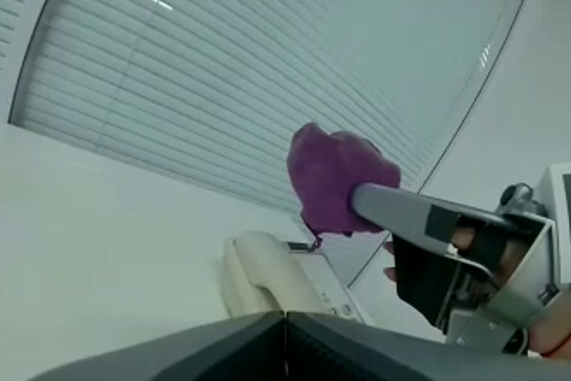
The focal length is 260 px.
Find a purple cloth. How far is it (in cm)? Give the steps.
Position in the image: (326, 166)
Edges: (327, 231), (353, 133)
Span in pixels = sqrt((353 - 327)**2 + (231 - 133)**2) = 101 px
Physical span ~ 8.0 cm
Depth = focal length * physical span / span in pixels = 260 * 8.0 / 101 = 20.6 cm
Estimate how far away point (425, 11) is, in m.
0.562
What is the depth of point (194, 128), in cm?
47.8
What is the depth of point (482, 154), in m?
0.779
